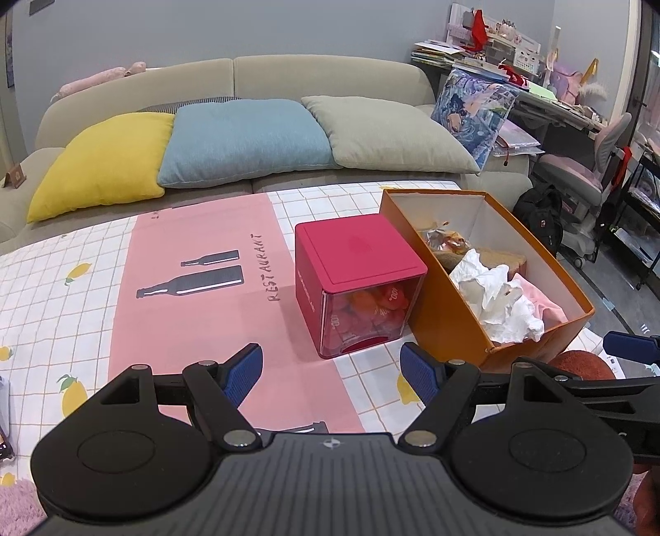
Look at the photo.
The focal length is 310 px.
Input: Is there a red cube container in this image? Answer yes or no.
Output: yes
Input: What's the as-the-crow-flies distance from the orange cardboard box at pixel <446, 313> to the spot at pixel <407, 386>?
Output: I get 9.9 cm.
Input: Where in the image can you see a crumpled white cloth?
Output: <499, 300>
